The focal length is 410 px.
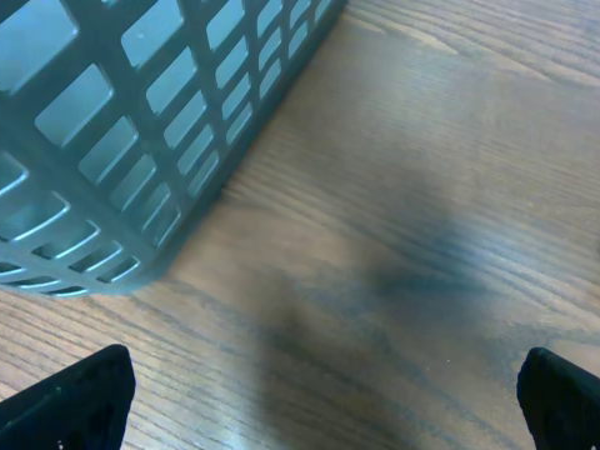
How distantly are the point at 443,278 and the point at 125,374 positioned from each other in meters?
0.181

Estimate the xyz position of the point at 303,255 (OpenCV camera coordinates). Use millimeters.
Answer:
(2, 18, 240)

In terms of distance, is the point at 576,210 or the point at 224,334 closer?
the point at 224,334

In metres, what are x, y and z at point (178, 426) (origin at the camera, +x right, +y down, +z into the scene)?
(-0.061, 0.101, 0.205)

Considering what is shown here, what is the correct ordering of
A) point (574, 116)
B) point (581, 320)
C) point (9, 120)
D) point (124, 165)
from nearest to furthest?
1. point (9, 120)
2. point (124, 165)
3. point (581, 320)
4. point (574, 116)

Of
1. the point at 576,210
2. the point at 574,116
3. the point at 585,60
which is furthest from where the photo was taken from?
the point at 585,60

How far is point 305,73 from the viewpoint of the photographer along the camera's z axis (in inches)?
11.70

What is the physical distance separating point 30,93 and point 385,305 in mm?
186

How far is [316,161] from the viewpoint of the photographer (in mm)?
266

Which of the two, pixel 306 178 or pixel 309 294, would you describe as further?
pixel 306 178

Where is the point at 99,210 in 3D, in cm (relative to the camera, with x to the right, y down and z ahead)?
(-7.0, -0.5, 14.6)

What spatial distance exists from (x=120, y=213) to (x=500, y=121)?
0.820 ft

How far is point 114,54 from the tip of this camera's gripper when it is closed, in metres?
0.103

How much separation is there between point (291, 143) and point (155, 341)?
14.7 cm

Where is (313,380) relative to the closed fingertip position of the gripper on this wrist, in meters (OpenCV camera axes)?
(0.002, 0.047, 0.117)

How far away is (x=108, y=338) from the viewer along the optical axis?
224 mm

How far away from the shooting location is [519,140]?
0.270m

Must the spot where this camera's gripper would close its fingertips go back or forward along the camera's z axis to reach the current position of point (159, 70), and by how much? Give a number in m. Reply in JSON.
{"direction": "forward", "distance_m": 0.043}

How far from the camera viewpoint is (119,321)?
0.227 m

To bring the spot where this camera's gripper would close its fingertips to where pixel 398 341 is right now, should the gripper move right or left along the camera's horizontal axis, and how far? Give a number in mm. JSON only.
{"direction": "right", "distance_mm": 49}

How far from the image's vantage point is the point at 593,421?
0.219 feet

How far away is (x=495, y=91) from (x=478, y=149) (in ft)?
0.181

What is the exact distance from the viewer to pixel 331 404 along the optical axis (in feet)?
0.678

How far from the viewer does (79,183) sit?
0.427 feet

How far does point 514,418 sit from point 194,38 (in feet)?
0.752

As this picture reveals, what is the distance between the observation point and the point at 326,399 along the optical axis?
8.19 inches

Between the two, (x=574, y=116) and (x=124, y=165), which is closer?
(x=124, y=165)
